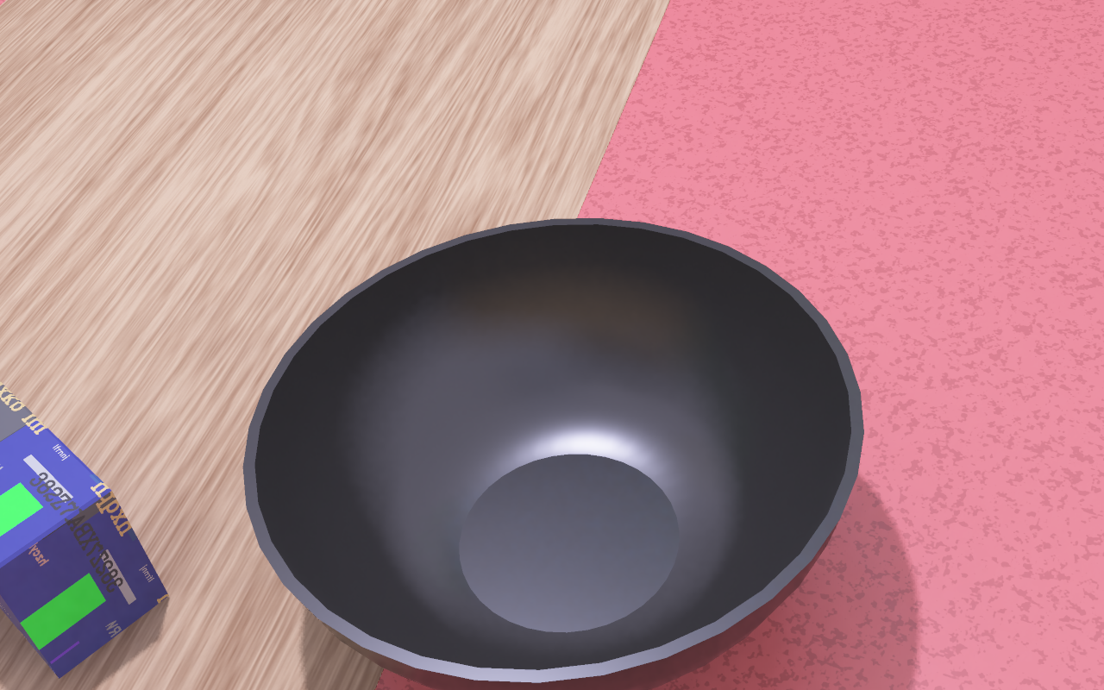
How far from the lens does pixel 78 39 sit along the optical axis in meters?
0.607

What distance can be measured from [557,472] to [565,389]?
0.027 meters

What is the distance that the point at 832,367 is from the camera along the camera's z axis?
1.060 ft

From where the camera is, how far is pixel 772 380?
1.150ft

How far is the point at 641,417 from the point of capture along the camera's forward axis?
378 mm

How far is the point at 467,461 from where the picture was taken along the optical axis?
1.234ft

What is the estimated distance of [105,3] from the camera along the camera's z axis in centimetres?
63.1

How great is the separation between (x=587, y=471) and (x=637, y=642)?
6.2 centimetres

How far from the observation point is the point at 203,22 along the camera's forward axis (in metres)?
0.605

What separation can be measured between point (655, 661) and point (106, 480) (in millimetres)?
209

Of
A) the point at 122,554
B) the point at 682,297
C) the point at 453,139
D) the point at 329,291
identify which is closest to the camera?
the point at 122,554

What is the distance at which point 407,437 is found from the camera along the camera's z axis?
371 mm

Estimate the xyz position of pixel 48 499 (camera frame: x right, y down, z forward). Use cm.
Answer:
(-13.0, 4.0, 32.6)

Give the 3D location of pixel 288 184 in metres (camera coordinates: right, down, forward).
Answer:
(-0.105, -0.064, 0.501)

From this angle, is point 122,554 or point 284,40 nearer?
point 122,554

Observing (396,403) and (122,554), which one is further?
(396,403)

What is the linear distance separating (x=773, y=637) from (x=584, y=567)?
5.4 cm
